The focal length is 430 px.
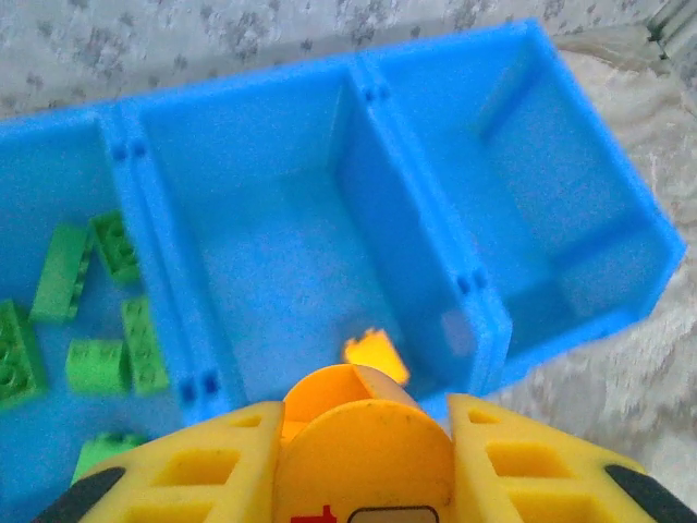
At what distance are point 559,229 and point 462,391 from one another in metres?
0.173

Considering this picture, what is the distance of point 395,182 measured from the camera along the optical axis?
266 millimetres

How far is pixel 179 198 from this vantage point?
0.325 meters

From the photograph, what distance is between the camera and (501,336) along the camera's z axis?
0.771 feet

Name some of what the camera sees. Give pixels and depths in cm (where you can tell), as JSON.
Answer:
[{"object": "orange brick", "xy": [325, 390]}, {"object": "green bricks", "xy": [100, 366], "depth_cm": 26.7}]

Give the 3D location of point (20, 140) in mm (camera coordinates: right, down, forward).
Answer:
(-180, -66, 227)

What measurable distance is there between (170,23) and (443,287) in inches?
11.79

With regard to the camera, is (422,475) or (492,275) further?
(492,275)

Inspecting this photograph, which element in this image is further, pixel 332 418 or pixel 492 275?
pixel 492 275

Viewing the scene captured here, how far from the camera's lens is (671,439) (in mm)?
347

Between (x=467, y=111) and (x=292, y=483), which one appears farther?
(x=467, y=111)

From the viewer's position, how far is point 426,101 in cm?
34.9

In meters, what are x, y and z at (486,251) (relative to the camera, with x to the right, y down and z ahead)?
(0.116, -0.010, 0.375)

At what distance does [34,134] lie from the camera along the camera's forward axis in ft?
0.748

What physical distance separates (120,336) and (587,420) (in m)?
0.363

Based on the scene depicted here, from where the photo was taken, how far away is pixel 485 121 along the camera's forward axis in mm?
395

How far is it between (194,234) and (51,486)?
0.187 meters

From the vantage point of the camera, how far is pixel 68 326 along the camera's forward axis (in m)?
0.296
